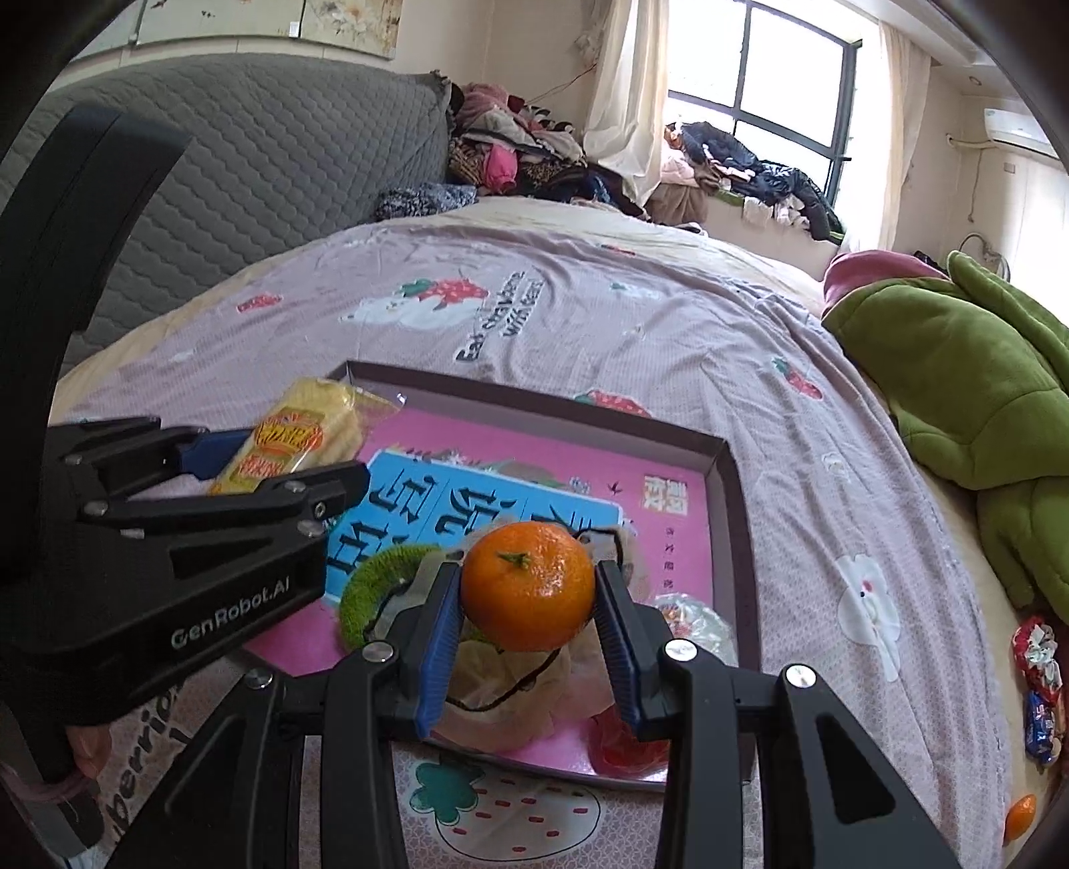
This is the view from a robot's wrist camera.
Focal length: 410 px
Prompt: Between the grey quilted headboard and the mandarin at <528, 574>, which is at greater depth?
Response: the grey quilted headboard

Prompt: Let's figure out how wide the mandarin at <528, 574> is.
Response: 3 centimetres

